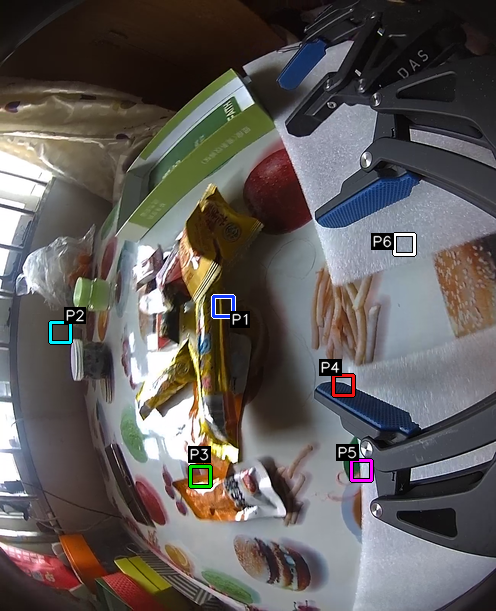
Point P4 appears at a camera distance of 10.5 centimetres.
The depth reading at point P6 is 10.5 centimetres.
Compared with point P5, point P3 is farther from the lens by 6.5 centimetres.
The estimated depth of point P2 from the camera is 46.0 centimetres.
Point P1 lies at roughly 15.4 centimetres from the camera.
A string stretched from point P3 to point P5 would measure 14.1 centimetres.
